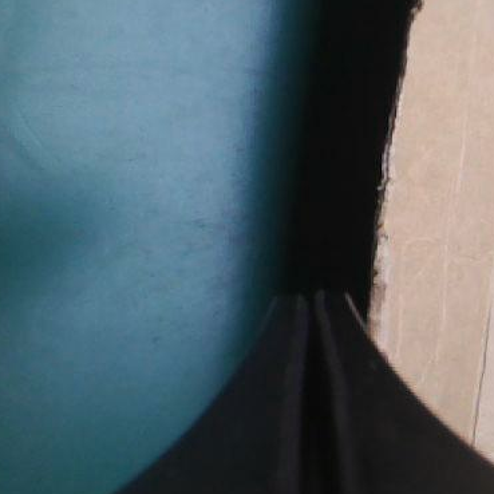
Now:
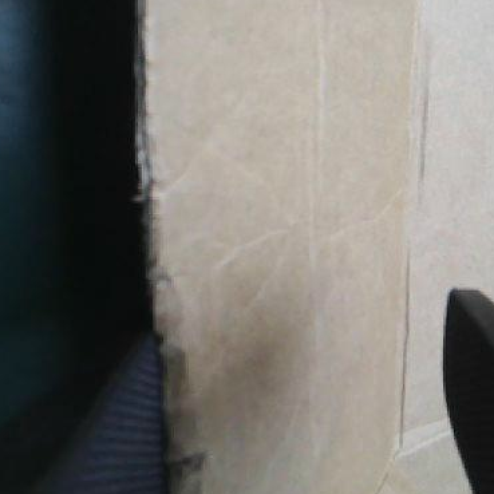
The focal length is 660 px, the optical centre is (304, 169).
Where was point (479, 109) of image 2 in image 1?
out of view
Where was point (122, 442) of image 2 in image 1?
on the gripper
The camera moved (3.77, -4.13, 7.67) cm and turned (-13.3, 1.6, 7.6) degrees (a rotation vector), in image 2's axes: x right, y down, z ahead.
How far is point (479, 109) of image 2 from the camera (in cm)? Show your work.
Match in image 1: out of view, so can't triangulate
Estimated depth ~ 18.7 cm
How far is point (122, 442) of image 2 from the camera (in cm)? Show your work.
Match in image 1: it moves with the camera, so can't triangulate
Estimated depth ~ 8.7 cm
